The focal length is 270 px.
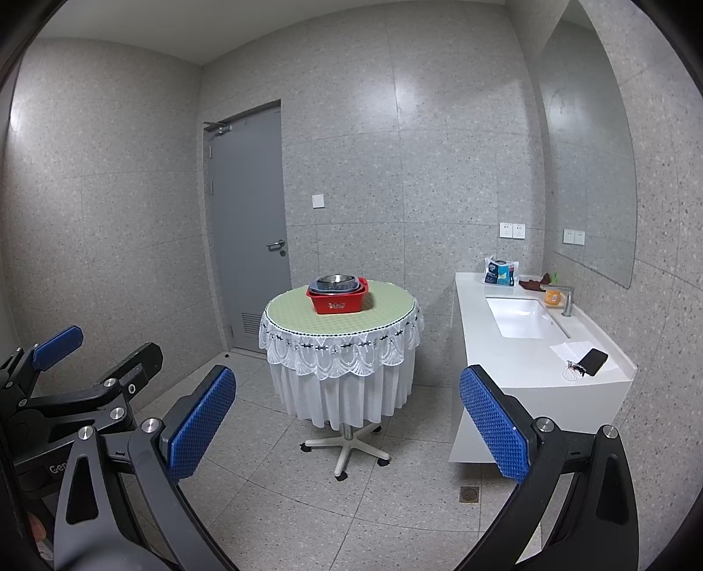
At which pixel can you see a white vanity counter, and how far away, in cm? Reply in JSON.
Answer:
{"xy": [519, 356], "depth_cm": 68.0}

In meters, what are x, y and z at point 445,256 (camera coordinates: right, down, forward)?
(0.594, -0.205, 1.535)

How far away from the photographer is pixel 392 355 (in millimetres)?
828

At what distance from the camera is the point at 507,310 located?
113.1cm

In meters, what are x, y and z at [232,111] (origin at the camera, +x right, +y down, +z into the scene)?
(-0.911, -1.433, 1.671)

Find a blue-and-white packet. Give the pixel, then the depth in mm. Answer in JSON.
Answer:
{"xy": [500, 272], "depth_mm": 1327}

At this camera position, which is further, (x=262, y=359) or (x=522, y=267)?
(x=262, y=359)

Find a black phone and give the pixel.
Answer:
(593, 361)

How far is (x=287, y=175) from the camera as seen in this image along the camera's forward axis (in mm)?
1701

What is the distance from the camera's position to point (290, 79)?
146.0cm

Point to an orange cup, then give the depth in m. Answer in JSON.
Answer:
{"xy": [552, 296], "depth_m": 1.020}

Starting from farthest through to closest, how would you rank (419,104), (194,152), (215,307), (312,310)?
1. (215,307)
2. (194,152)
3. (419,104)
4. (312,310)

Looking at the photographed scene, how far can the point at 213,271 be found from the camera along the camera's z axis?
7.204 ft

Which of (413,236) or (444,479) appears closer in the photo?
(444,479)

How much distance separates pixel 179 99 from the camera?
1509 mm

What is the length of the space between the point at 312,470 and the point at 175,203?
6.887 ft

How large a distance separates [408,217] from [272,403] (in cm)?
149.1

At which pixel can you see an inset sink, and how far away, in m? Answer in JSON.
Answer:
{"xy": [523, 319], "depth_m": 1.010}

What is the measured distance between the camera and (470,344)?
795 mm

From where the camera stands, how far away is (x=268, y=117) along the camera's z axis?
163.4cm

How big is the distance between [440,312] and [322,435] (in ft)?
3.434

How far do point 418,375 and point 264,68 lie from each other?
2612 mm
